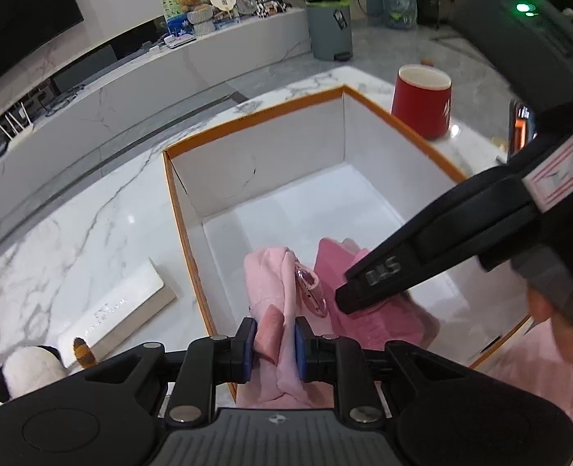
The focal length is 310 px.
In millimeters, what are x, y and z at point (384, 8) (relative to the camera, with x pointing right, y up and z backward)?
(761, 1737, -1817)

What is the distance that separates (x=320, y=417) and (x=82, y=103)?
1.609 m

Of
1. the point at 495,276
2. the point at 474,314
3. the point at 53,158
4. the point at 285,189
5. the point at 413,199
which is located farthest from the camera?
the point at 53,158

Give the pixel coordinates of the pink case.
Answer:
[362,313]

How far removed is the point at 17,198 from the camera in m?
1.169

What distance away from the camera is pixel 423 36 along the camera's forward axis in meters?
1.787

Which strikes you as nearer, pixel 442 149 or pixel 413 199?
pixel 413 199

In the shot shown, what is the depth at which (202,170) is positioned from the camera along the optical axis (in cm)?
30.6

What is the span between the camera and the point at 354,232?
1.023 ft

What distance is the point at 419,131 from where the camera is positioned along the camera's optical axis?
38.5 centimetres

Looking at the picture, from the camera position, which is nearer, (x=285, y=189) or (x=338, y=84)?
(x=285, y=189)

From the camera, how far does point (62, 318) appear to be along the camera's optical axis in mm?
295

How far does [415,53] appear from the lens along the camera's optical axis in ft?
5.105

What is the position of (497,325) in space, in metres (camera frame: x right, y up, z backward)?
(0.185, -0.077, -0.214)

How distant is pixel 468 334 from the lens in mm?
227

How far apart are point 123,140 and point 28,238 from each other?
1103 millimetres

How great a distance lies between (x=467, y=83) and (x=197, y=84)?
1427 millimetres

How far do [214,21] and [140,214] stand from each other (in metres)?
1.495

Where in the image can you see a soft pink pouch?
(271, 280)

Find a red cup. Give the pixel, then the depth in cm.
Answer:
(421, 99), 34.2 cm

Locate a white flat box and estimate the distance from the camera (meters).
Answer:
(119, 309), 0.262 meters
